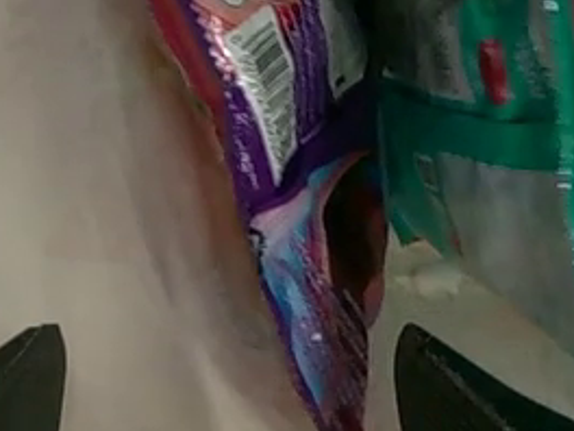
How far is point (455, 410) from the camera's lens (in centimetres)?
10.8

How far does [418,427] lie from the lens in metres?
0.130

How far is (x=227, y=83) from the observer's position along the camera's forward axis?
174 mm

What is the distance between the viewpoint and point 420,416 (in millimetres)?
129

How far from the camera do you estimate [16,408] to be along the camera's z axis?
0.370 feet
